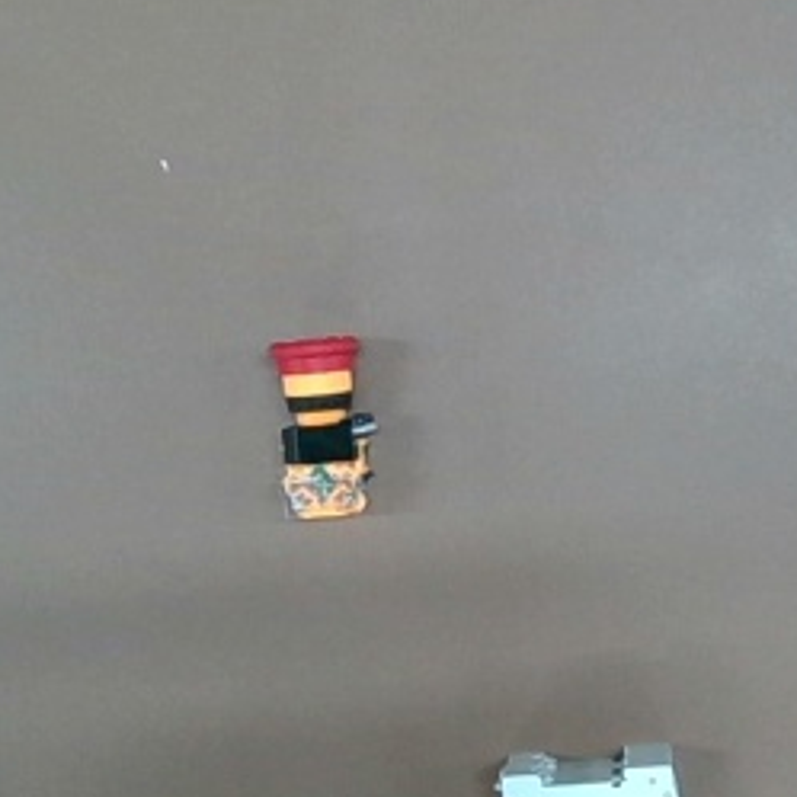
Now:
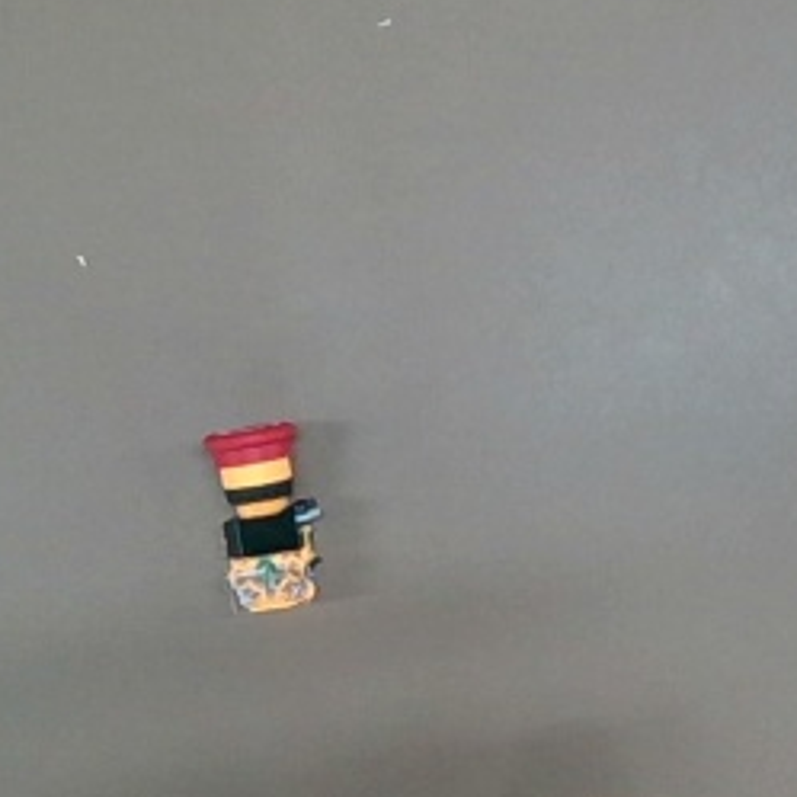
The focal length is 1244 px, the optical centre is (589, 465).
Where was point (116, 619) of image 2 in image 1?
[174, 516]
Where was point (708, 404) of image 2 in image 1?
[766, 351]
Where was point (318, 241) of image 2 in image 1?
[394, 162]
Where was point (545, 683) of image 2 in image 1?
[583, 613]
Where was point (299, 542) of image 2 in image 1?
[354, 454]
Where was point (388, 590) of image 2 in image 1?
[437, 509]
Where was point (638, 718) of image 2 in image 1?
[671, 655]
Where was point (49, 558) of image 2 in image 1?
[114, 452]
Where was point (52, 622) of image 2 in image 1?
[113, 514]
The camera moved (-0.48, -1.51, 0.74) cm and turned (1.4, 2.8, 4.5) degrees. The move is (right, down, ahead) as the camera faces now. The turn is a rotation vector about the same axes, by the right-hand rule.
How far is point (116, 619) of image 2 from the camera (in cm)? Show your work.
Match in image 1: (174, 516)
Lens distortion: small
Without the rotation = (174, 516) rotated by (-1.4, -2.8, -4.5) degrees = (111, 583)
Parallax in y = 583 - 619 = -36 px
Pixels from centre = 583 - 465 = 118 px
Depth = (focal length * move down - pixels from centre * move ahead) / parallax = (1244 * (-1.51) - 118 * 0.74) / (-36) = (-1878.44 - 87.32) / (-36) = -1965.76 / (-36) = 54.6 cm
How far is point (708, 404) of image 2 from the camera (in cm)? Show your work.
Match in image 1: (766, 351)
Lens distortion: small
Without the rotation = (766, 351) rotated by (-1.4, -2.8, -4.5) degrees = (696, 371)
Parallax in y = 371 - 404 = -33 px
Pixels from centre = 371 - 465 = -94 px
Depth = (focal length * move down - pixels from centre * move ahead) / parallax = (1244 * (-1.51) - (-94) * 0.74) / (-33) = (-1878.44 - (-69.56)) / (-33) = -1808.88 / (-33) = 54.8 cm
